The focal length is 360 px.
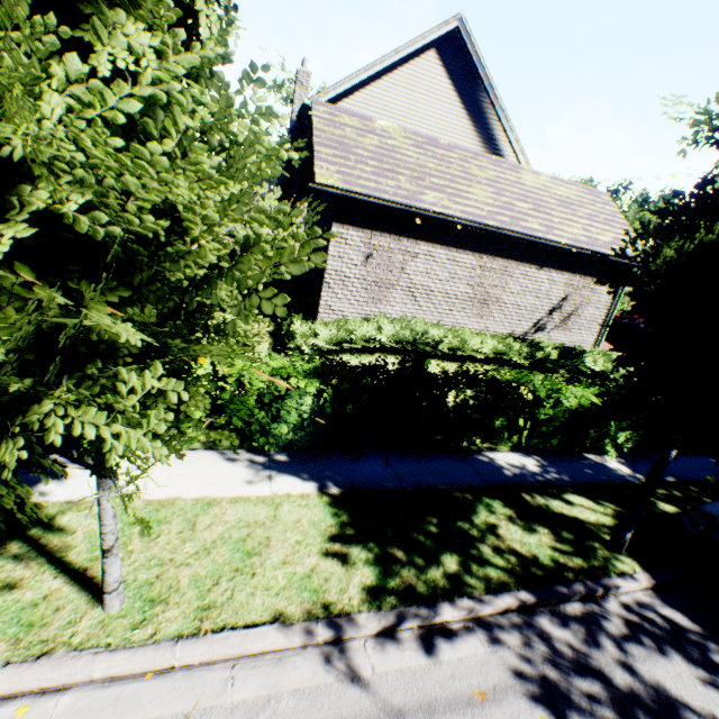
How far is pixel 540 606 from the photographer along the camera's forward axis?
4.67 meters

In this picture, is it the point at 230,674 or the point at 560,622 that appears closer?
the point at 230,674

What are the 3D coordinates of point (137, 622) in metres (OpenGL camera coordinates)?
(-2.16, -2.56, -3.49)

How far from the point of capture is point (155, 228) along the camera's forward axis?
203 cm

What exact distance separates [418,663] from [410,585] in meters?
0.79

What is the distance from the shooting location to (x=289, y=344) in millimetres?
9109

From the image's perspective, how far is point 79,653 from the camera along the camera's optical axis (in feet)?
10.4

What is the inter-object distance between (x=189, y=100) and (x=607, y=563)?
24.2 ft

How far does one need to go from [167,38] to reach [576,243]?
1204 centimetres

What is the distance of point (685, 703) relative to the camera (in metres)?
3.89

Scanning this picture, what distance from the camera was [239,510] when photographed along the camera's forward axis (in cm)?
505

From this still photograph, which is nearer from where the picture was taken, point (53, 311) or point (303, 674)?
point (53, 311)

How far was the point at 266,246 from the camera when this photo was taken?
2.11m

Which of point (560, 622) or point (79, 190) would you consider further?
point (560, 622)

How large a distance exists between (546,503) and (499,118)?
16.5 m

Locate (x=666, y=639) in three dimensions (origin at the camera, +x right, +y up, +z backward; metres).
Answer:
(3.91, -3.57, -4.57)

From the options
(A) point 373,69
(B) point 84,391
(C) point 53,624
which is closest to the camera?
(B) point 84,391

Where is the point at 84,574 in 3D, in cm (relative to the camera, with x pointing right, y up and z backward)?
(-292, -229, -382)

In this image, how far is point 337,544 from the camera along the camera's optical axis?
4832 millimetres

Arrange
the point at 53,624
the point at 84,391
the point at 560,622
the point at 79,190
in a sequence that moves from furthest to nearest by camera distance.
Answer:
the point at 560,622 → the point at 53,624 → the point at 84,391 → the point at 79,190

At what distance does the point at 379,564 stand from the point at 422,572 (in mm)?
582

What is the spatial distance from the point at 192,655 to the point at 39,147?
4080 mm

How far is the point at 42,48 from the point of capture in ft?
4.62
